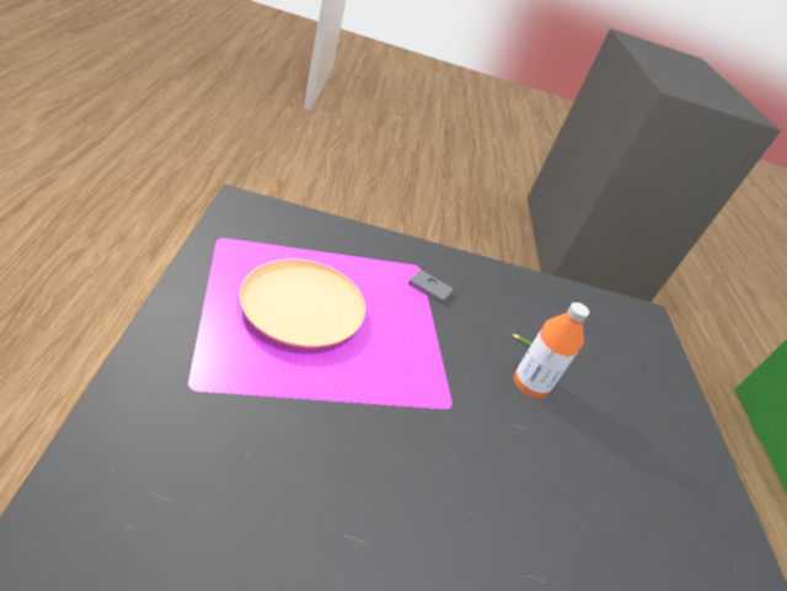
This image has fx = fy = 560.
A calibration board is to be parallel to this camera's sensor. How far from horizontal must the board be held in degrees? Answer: 51
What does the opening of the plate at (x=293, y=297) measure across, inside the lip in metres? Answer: 0.22
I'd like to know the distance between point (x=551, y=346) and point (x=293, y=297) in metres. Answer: 0.46
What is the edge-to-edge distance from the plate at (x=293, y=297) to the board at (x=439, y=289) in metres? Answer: 0.13
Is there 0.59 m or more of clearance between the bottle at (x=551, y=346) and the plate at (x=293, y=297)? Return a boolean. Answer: false
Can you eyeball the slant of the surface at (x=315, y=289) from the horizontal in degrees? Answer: 1
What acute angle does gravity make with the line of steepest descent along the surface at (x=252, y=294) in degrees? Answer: 67
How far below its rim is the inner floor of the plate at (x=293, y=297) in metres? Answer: 0.02
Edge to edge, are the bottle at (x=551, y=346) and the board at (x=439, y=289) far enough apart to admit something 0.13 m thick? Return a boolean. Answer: true
